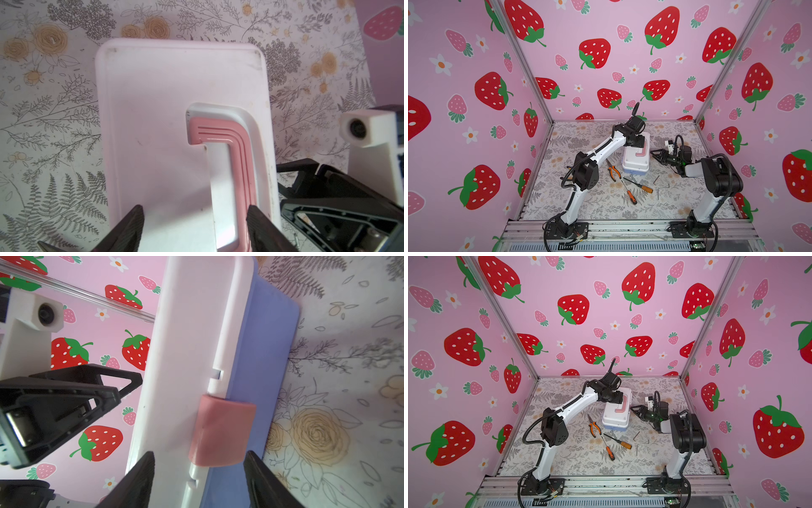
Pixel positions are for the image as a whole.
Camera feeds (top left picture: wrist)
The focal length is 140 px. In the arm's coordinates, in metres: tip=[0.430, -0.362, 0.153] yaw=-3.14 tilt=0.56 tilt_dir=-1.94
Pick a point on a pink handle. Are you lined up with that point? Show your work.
Pink handle: pixel (238, 152)
Where the gripper would land: (191, 205)
Error right in the image ≈ 0.043 m
Error up in the image ≈ 0.035 m
Image right, in the arm's axes = (cos(yaw), sin(yaw)) = (cos(-3.14), sin(-3.14)) = (-1.000, -0.002)
Image up, in the arm's axes = (-sin(yaw), cos(yaw)) = (0.002, -1.000)
Move = error right × image right + error up × image up = 0.043 × (-1.000, -0.002) + 0.035 × (0.002, -1.000) = (-0.043, -0.035) m
Goal = tip + move = (0.430, -0.362) + (-0.043, -0.035) = (0.387, -0.397) m
Length of the move = √((-0.043)² + (-0.035)²) = 0.055 m
Lined up (within 0.02 m)? 0.055 ≥ 0.02, so no
